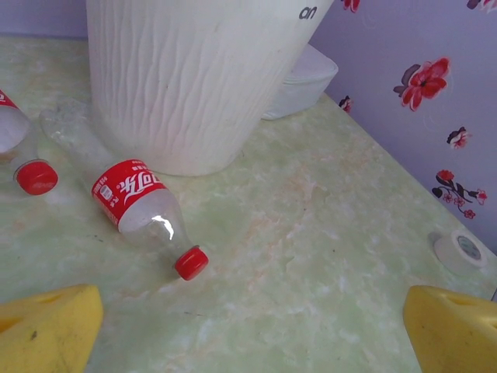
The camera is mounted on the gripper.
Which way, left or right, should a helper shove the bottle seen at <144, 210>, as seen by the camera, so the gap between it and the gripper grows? left
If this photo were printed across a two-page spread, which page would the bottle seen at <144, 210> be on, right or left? left
